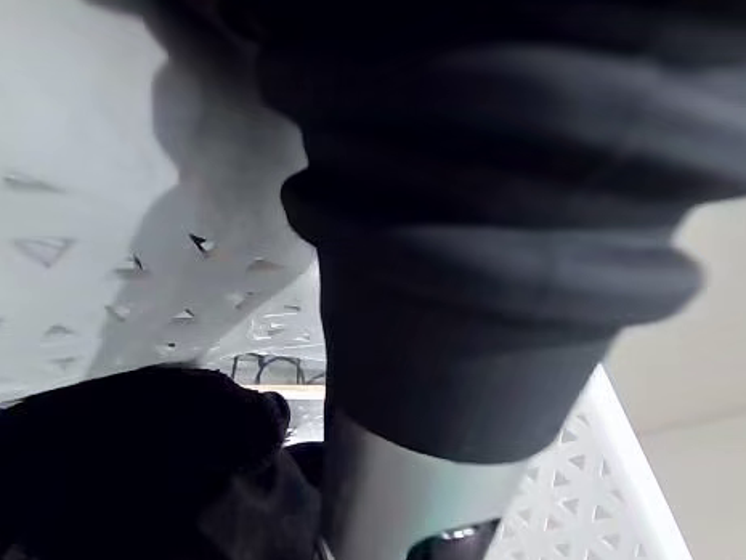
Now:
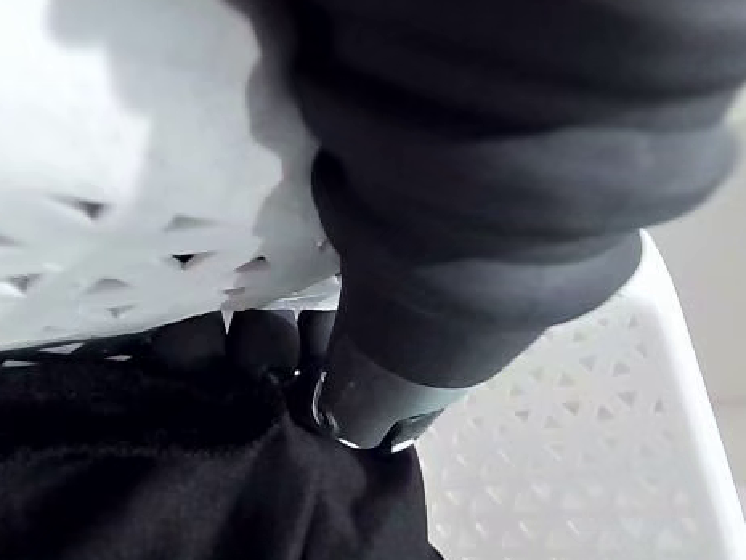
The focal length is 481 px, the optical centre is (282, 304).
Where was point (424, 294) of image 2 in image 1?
on the gripper
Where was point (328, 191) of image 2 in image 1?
on the gripper
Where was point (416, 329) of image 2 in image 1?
on the gripper
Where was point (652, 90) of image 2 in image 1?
on the gripper
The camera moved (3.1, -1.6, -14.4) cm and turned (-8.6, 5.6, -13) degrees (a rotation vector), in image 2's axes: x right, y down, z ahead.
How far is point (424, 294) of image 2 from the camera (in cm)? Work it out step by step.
Match in image 1: it moves with the camera, so can't triangulate
Depth ≈ 6.2 cm
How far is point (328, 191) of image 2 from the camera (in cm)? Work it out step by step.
Match in image 1: it moves with the camera, so can't triangulate
Depth ≈ 6.6 cm
